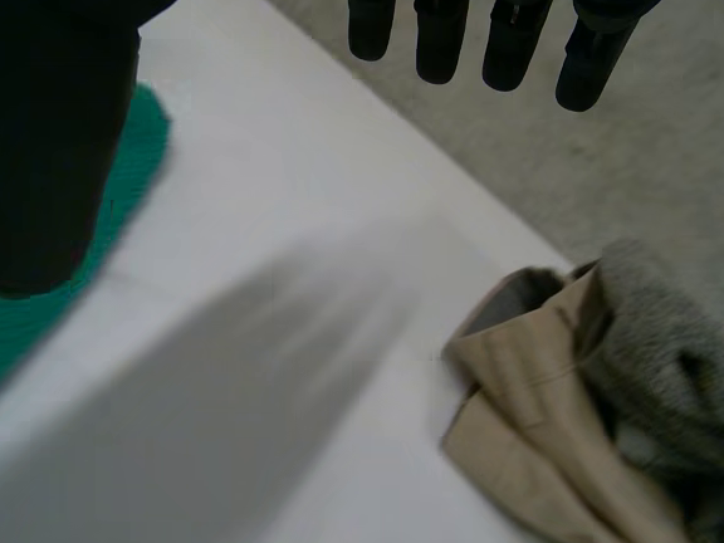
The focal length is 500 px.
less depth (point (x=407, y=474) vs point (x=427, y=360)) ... point (x=407, y=474)
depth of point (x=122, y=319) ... 220 millimetres
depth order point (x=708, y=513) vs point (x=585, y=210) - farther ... point (x=585, y=210)
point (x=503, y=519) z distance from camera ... 275 millimetres
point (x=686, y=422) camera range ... 253 millimetres
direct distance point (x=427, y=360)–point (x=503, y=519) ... 101 millimetres
